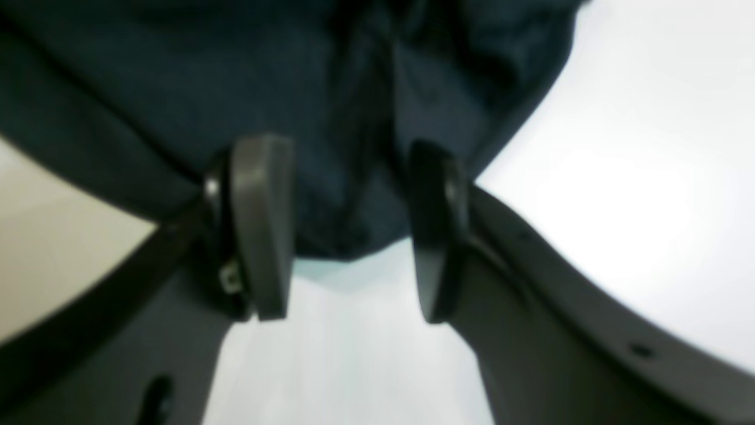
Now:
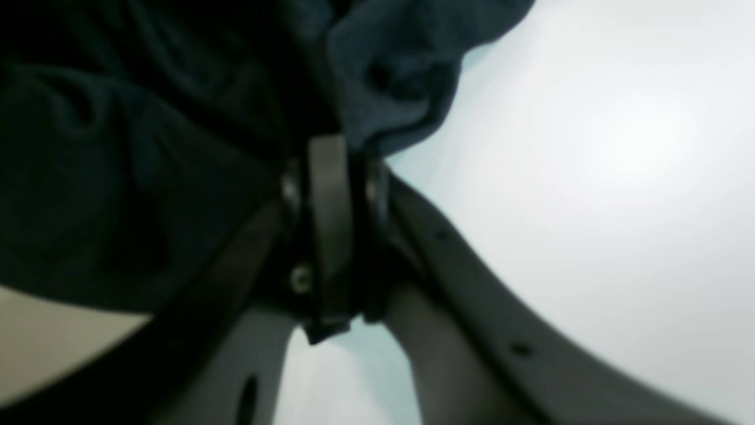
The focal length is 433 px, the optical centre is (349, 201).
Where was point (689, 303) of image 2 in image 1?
out of view
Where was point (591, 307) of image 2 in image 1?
out of view
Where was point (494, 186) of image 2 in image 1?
out of view
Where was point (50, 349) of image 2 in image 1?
out of view
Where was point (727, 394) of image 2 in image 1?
out of view
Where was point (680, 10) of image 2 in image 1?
[656, 277]
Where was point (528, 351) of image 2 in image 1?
on the gripper
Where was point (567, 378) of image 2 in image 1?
on the gripper
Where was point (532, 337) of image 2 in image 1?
on the gripper
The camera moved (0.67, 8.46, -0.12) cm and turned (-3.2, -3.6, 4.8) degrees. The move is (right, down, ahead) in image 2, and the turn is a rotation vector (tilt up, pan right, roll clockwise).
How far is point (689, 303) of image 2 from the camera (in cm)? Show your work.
Same point in image 1: out of view, so can't triangulate
Estimated depth ≈ 17.1 cm
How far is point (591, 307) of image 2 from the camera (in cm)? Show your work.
Same point in image 1: out of view, so can't triangulate
Estimated depth ≈ 16.9 cm
